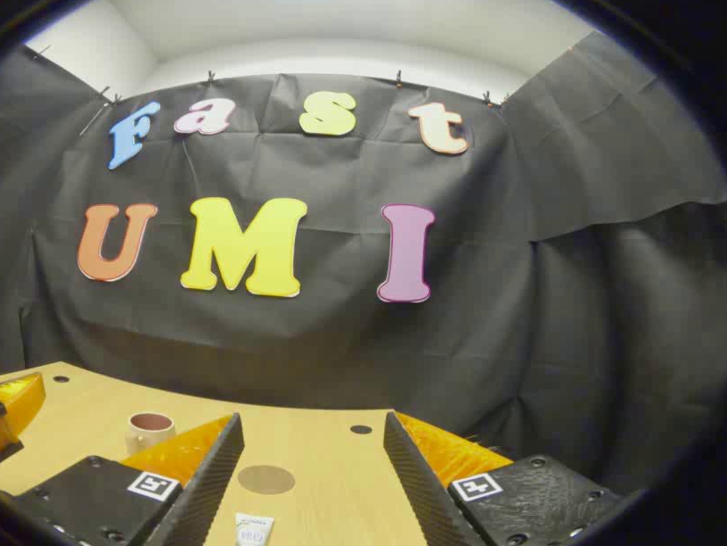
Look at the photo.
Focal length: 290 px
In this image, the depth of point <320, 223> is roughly 0.81 metres.
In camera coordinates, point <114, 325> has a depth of 0.59 metres.
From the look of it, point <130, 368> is 0.58 metres from the camera.
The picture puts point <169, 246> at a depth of 0.71 metres.
